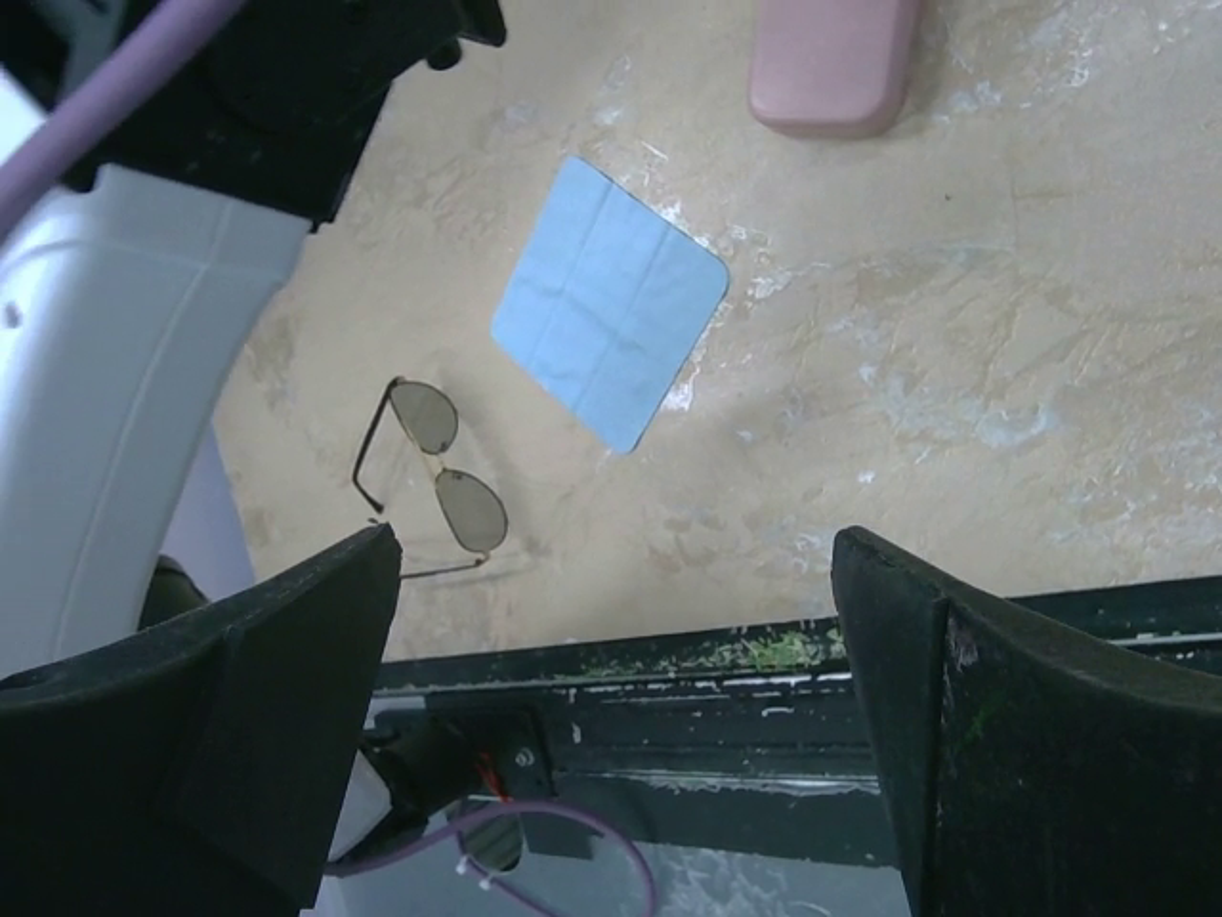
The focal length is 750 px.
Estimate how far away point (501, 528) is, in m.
0.535
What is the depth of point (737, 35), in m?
0.386
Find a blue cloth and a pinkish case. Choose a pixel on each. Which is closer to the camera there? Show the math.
Blue cloth: at (613, 295), depth ≈ 45.8 cm
Pinkish case: at (829, 65), depth ≈ 34.5 cm
Comparison: 34.5 < 45.8
Closer: pinkish case
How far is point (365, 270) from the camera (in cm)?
58.5
